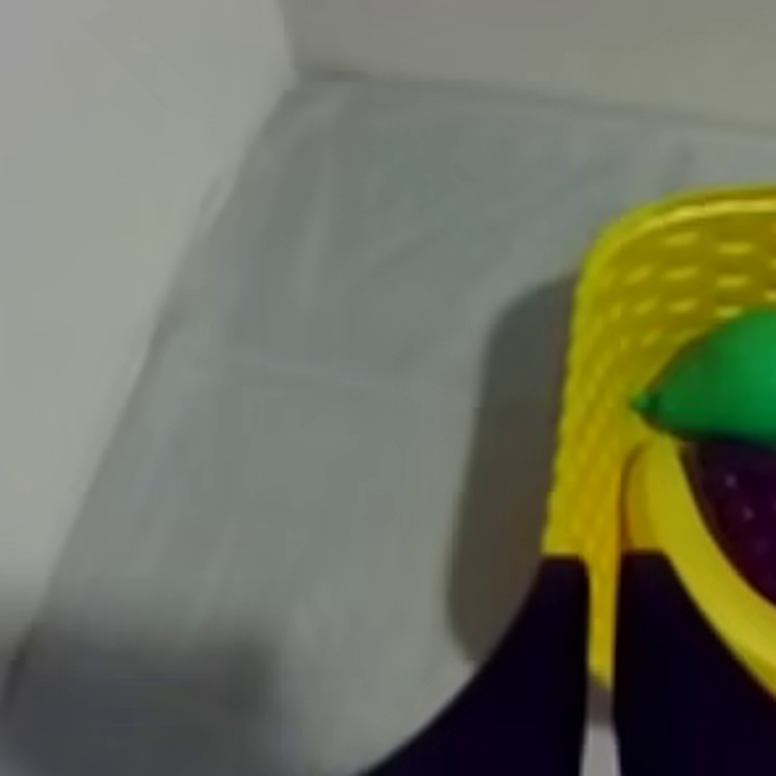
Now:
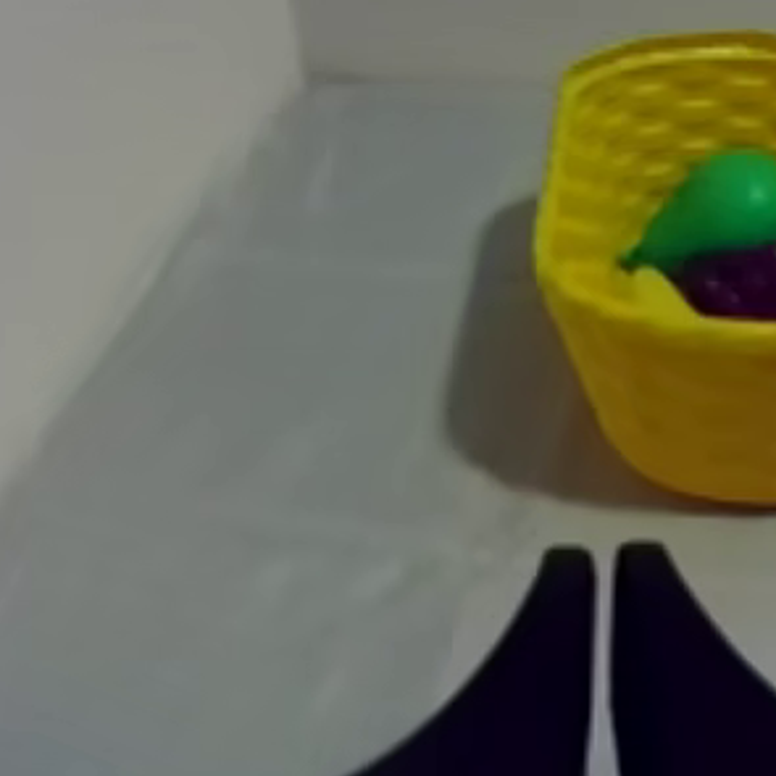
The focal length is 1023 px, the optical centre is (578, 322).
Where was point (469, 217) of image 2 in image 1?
[476, 309]
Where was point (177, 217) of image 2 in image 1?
[159, 285]
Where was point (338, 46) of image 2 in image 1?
[326, 27]
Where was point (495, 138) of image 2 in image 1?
[504, 182]
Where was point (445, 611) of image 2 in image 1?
out of view
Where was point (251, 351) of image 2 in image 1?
[252, 480]
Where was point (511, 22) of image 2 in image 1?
[524, 24]
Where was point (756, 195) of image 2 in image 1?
out of view
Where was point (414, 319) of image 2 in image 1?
[421, 459]
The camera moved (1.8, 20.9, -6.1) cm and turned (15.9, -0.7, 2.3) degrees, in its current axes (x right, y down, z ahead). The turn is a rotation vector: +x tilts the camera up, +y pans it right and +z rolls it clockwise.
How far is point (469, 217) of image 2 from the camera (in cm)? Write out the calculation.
In image 1: (476, 309)
Lens distortion: small
With the camera's turn undone = (476, 309) rotated by (-15.9, 0.7, -2.3) degrees = (491, 603)
Parallax in y = 603 - 217 = 386 px
Pixels from centre = 603 - 322 = 281 px
Depth = (focal length · move down - pixels from centre · move ahead) / parallax = (1023 · 20.9 - 281 · (-6.1)) / 386 = (21380.7 - (-1714.1)) / 386 = 23094.8 / 386 = 59.8 cm
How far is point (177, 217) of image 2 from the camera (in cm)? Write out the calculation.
In image 1: (159, 285)
Lens distortion: too large to triangulate
Depth by eye ≈ 60.6 cm
